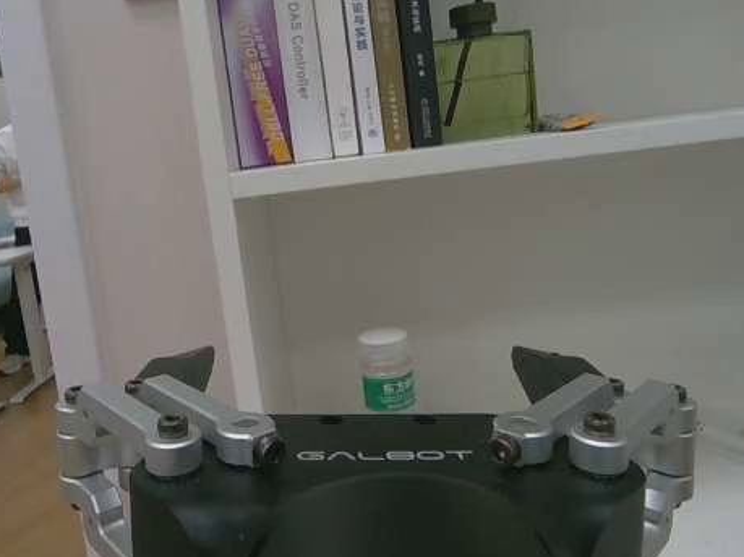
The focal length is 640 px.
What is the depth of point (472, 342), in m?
0.710
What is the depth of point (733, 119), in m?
0.447
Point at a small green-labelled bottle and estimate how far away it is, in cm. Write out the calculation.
Position in the image: (386, 371)
Opposite edges: (362, 372), (412, 368)
Apparent size = √((412 − 362)² + (372 − 368)²) = 50 px
Real size ≈ 3.9 cm
Depth = focal length × real size / apparent size = 640 × 3.9 / 50 = 49.9 cm
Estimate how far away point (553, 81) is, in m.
0.678
